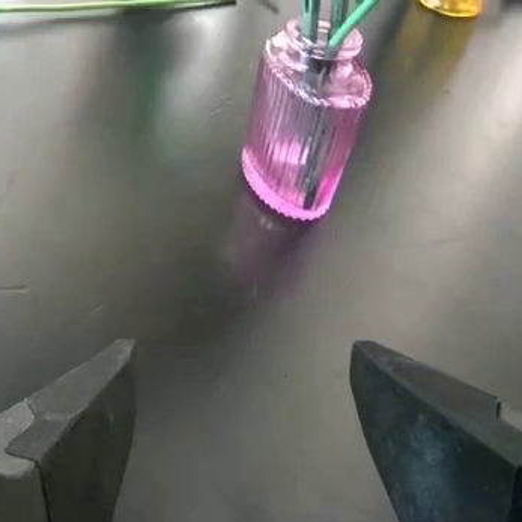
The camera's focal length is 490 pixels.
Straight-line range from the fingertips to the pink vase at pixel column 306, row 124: 132 mm.
